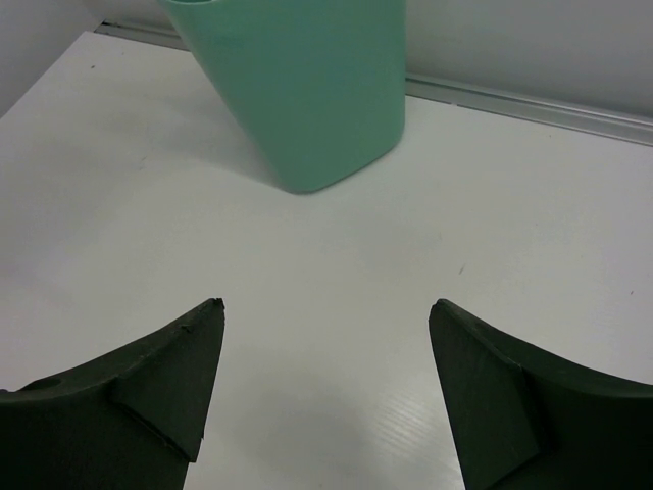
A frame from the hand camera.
### please estimate depth for the point at (230, 336)
[centimetres]
43.7 centimetres.

### I'd like the distance from the camera to the point at (187, 119). [centimetres]
60.6 centimetres.

### For this image, determine the depth of the point at (545, 182). [centimetres]
44.2 centimetres.

### Is the camera closer to the point at (458, 405) than to the point at (457, 47)? Answer yes or no.
Yes.

### I want to know how far the point at (225, 38) is from the camera. [centimetres]
29.1 centimetres.

### Find the depth of the point at (422, 97). [centimetres]
54.7 centimetres.

### Can you estimate how far the point at (225, 38) is from the point at (422, 97), in centimetres?
32.9 centimetres.

